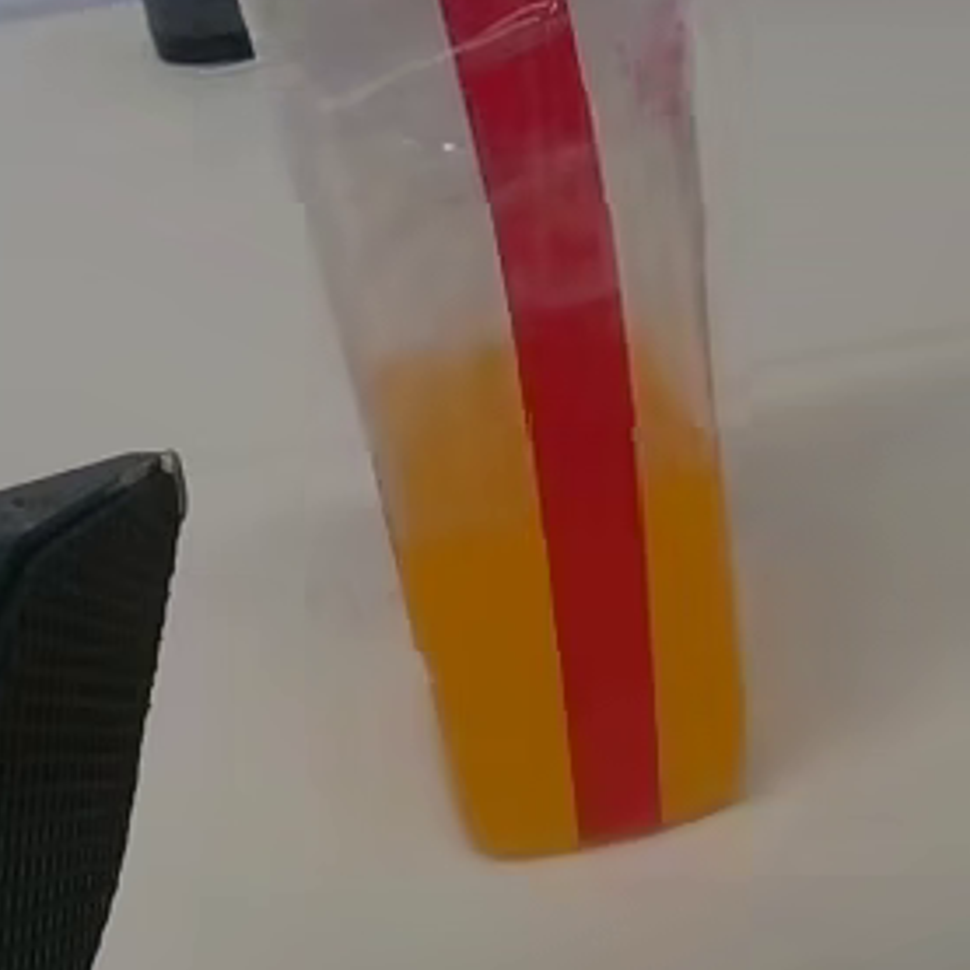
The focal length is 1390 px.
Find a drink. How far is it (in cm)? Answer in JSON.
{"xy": [551, 639], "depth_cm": 17.1}
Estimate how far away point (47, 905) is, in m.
0.074
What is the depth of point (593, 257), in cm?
14.8
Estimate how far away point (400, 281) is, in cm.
14.9
